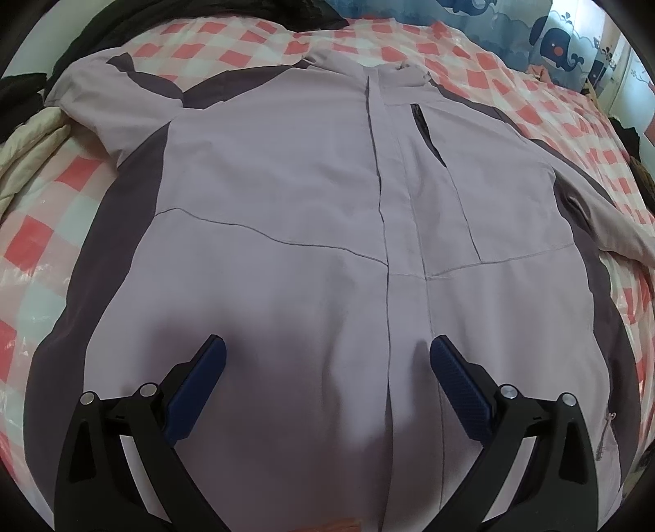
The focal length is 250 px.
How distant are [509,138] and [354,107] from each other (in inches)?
9.91

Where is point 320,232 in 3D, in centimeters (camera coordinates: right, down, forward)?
(-0.3, -2.2, 15.9)

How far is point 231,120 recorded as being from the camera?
215 mm

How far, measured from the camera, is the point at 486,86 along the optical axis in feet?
1.259

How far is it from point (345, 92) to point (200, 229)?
26.3cm

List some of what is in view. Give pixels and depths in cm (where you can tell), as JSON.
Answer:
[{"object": "blue whale-print curtain", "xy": [561, 44]}, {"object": "lilac jacket", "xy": [286, 196], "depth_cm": 17.1}, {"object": "checked bedcover", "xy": [61, 192]}, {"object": "cream quilt", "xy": [29, 143]}]

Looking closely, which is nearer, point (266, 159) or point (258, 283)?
point (258, 283)

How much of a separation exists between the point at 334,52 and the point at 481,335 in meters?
0.424

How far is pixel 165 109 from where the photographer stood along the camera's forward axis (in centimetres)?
19.8

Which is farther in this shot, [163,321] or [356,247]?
[356,247]

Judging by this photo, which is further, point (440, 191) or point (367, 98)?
point (367, 98)

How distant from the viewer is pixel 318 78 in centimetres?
27.9

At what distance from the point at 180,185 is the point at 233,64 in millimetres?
346

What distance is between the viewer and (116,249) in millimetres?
146

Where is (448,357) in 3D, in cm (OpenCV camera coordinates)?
(5.3, 3.9, 9.5)

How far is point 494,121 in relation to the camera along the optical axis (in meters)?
0.295

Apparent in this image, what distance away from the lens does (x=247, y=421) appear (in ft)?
0.339

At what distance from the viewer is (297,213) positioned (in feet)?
0.540
